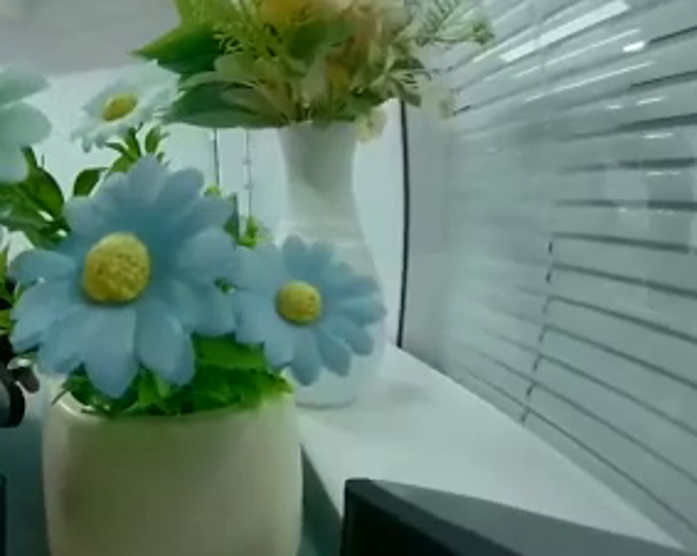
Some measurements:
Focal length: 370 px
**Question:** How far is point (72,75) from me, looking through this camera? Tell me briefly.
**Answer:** Somewhere near 236.7 cm.

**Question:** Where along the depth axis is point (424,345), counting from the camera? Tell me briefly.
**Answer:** About 43.6 cm from the camera.

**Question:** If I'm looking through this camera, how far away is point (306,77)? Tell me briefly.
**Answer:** I'd estimate 20.5 cm.

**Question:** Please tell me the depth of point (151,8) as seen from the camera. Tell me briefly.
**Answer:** Point (151,8) sits about 254.2 cm away.

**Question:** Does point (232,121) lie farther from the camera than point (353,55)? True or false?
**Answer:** true

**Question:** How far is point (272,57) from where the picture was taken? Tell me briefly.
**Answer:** About 20.4 cm from the camera.

